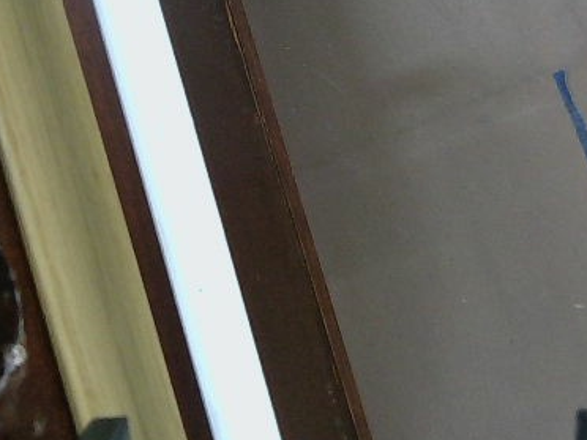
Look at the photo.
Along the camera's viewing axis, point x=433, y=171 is 28.3 cm out.
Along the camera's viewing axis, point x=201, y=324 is 13.3 cm out.
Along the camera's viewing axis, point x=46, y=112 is 14.7 cm out.
